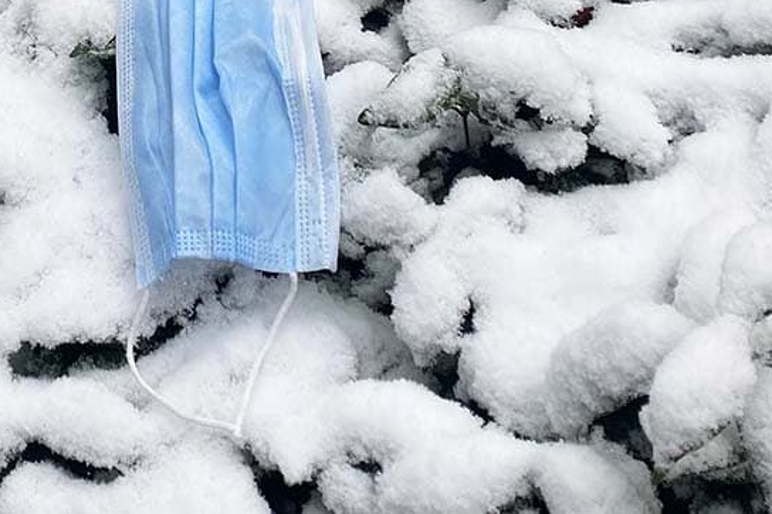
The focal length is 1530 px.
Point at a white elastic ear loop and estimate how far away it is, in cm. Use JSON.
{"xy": [250, 376], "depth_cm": 75.7}
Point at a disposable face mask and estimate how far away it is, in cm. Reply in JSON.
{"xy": [223, 129], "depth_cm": 82.2}
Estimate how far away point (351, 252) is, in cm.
80.6
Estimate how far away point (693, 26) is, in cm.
83.4
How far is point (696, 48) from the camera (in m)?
0.833
